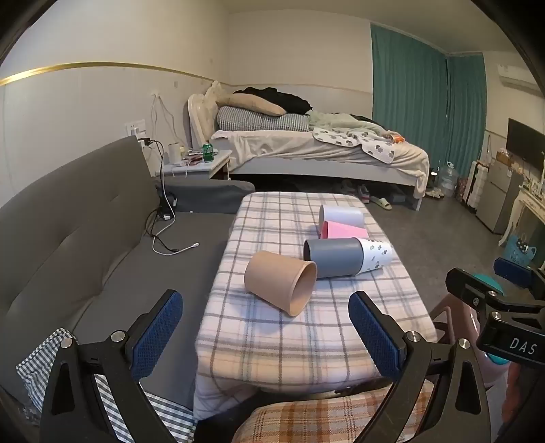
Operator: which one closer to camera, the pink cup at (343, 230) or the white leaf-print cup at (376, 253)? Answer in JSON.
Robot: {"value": "white leaf-print cup"}
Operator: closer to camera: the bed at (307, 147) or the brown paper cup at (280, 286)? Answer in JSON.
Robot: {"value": "brown paper cup"}
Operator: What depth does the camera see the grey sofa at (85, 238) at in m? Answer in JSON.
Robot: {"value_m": 0.543}
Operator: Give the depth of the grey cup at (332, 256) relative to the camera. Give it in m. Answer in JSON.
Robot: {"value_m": 0.343}
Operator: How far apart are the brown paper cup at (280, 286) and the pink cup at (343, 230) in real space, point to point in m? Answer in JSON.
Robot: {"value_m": 0.206}
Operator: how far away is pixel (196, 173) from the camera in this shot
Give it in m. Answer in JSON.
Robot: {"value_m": 1.172}
